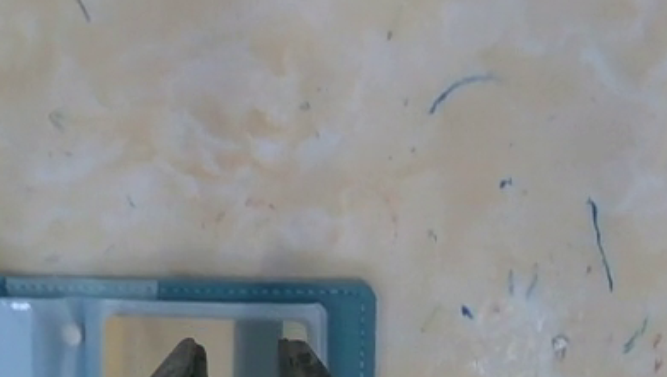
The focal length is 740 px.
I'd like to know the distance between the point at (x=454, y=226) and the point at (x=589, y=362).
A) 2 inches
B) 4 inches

A) 2 inches

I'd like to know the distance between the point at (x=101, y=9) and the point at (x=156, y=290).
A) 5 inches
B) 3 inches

B) 3 inches

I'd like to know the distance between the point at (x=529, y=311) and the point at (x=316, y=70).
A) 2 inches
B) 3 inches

B) 3 inches

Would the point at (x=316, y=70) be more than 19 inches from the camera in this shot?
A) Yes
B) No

B) No

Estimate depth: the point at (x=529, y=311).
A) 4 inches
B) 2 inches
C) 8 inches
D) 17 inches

C) 8 inches

